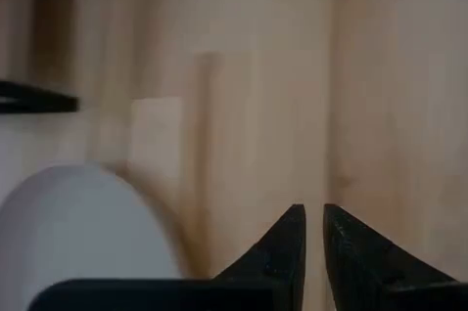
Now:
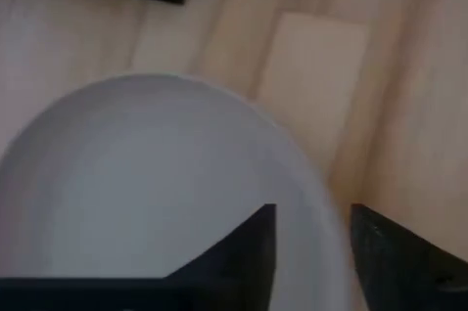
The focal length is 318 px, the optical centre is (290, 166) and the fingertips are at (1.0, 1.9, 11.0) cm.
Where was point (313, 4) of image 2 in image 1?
[149, 88]
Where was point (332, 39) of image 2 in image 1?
[163, 111]
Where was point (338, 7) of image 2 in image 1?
[163, 87]
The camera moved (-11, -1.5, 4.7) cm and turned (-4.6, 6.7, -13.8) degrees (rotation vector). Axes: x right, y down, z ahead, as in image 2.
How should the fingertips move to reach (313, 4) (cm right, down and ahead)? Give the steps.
In image 1: (149, 88)
Lens distortion: small
Corrected for the turn = (149, 88) rotated by (4.6, -6.7, 13.8) degrees = (126, 16)
Parallax in x = 126 - 313 = -187 px
Pixels from centre = 126 - 290 = -164 px
Depth = (focal length * move right - pixels from centre * move ahead) / parallax = (318 * (-11) - (-164) * 4.7) / (-187) = (-3498 - (-770.8)) / (-187) = -2727.2 / (-187) = 14.6 cm
Right of the camera = (x - centre x) * depth / focal length = (313 - 290) * 14.6 / 318 = 1.1 cm
Down from the camera = (y - centre y) * depth / focal length = (4 - 166) * 14.6 / 318 = -7.4 cm
From the fingertips = (right, down, depth) - fingertips = (1.1, -7.4, 14.6) - (1.0, 1.9, 11.0) = (0.1, -9.3, 3.6) cm
Between the fingers? no
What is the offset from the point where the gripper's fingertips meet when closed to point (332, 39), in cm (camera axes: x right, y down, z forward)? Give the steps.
In image 1: (163, 111)
Lens distortion: small
Corrected for the turn = (163, 111) rotated by (4.6, -6.7, 13.8) degrees = (136, 45)
Parallax in x = 136 - 332 = -196 px
Pixels from centre = 136 - 290 = -154 px
Depth = (focal length * move right - pixels from centre * move ahead) / parallax = (318 * (-11) - (-154) * 4.7) / (-196) = (-3498 - (-723.8)) / (-196) = -2774.2 / (-196) = 14.2 cm
Right of the camera = (x - centre x) * depth / focal length = (332 - 290) * 14.2 / 318 = 1.9 cm
Down from the camera = (y - centre y) * depth / focal length = (39 - 166) * 14.2 / 318 = -5.7 cm
From the fingertips = (right, down, depth) - fingertips = (1.9, -5.7, 14.2) - (1.0, 1.9, 11.0) = (0.9, -7.6, 3.2) cm
Between the fingers? no
